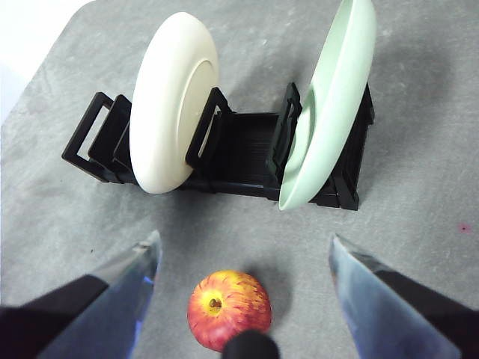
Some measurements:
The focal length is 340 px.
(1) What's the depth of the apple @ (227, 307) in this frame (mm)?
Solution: 286
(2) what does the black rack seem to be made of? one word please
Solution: plastic
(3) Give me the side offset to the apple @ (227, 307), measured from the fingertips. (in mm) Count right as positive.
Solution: -14
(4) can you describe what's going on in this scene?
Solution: a black rack sits on a grey surface with a white dish and a pale green dish standing upright in it. a red and yellow apple is in front of the rack, between the blurry dark gripper fingers.
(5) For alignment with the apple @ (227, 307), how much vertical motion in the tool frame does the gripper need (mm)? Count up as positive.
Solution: -133
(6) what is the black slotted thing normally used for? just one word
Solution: drying
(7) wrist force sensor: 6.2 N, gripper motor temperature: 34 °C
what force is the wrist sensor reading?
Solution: 6.2 N
